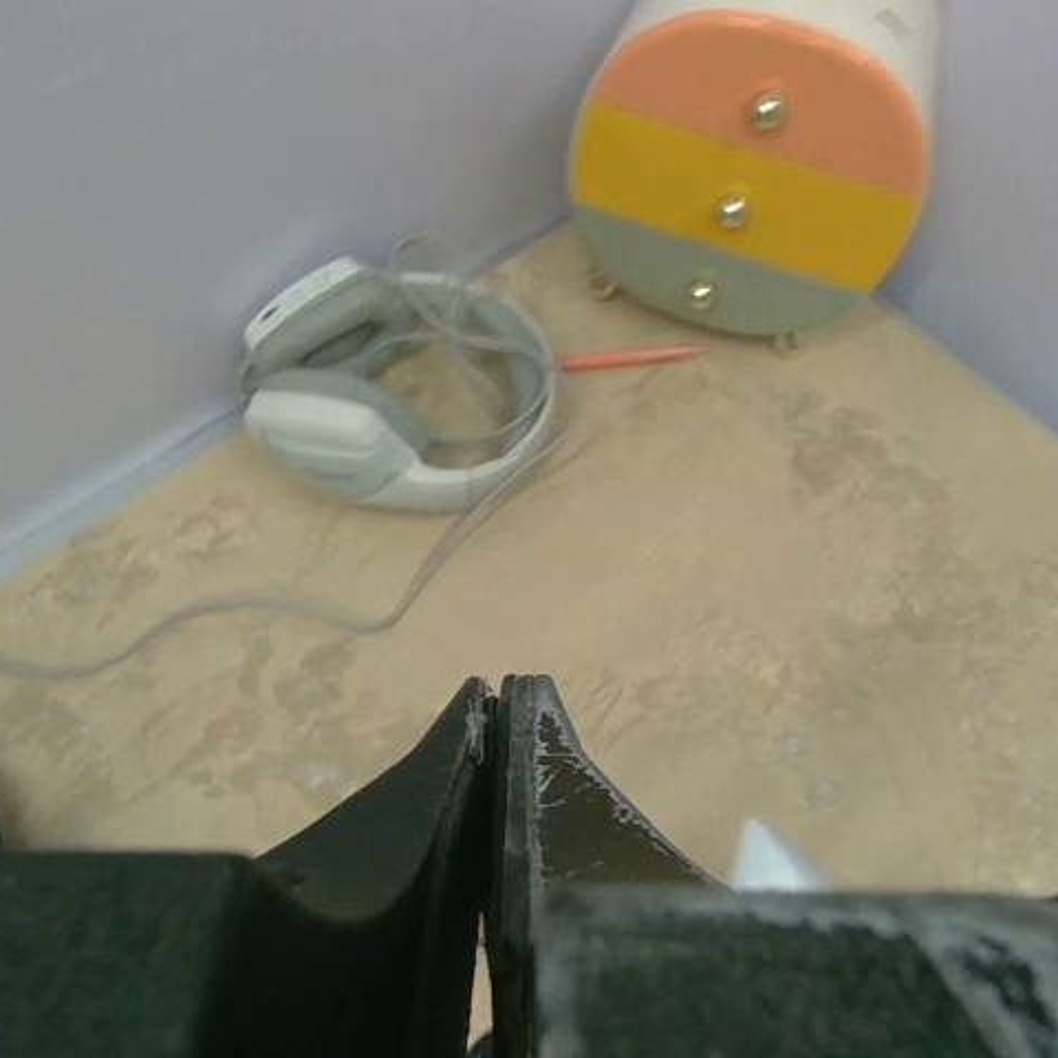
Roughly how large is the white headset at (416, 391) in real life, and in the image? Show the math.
Actual span ≈ 20.5 cm
Endpoints: (248, 362), (552, 415)
Span in pixels = √((552 − 248)² + (415 − 362)²) = 309 px
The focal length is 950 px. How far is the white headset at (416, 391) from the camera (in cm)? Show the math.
Distance from the camera = focal length × actual span ÷ span in pixels = 950 × 20.5 ÷ 309 = 63.0 cm
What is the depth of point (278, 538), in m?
0.64
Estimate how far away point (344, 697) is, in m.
0.59
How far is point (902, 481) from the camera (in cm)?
70.1
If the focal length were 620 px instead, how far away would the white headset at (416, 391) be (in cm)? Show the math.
Distance from the camera = focal length × actual span ÷ span in pixels = 620 × 20.5 ÷ 309 = 41.1 cm
